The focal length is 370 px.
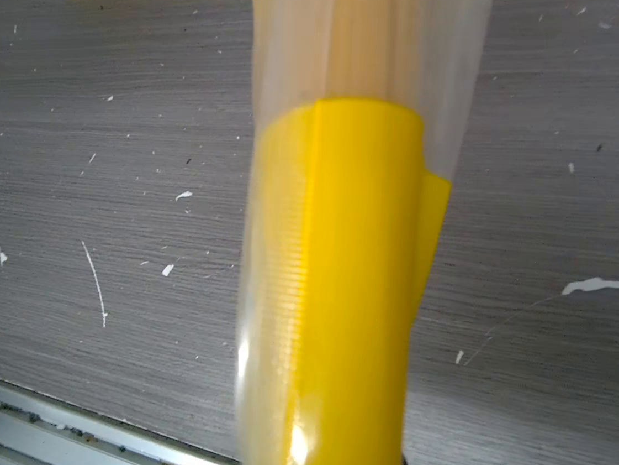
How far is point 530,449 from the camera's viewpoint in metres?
0.22

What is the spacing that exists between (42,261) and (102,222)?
73mm

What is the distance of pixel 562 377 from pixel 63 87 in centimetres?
49.5

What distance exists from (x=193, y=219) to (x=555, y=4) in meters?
0.31

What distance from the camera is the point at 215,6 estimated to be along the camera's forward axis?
1.146ft

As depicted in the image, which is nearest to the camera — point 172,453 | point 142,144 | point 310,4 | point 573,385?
point 310,4

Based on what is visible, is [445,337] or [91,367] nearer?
[445,337]

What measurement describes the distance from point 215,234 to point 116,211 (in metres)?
0.10

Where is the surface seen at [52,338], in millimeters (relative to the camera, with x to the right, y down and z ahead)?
(-227, 87, 342)

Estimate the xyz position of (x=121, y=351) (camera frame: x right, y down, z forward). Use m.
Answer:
(-0.155, 0.092, 0.317)

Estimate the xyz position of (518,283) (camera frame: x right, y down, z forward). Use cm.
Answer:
(13.6, 3.1, 23.4)

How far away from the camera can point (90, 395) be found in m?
0.32

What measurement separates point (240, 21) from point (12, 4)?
1.005 feet

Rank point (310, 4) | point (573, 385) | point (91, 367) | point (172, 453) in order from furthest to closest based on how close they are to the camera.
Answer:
point (91, 367) → point (172, 453) → point (573, 385) → point (310, 4)

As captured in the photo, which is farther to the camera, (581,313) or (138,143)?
(138,143)

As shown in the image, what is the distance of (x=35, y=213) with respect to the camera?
374 millimetres

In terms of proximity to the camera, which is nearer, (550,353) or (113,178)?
(550,353)

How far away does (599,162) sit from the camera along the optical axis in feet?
0.76

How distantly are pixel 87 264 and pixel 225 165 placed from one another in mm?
153

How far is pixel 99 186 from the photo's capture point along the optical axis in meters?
0.35

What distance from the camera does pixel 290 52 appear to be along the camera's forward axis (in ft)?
0.21

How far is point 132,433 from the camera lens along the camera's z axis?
301 mm

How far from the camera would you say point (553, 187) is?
0.24 metres
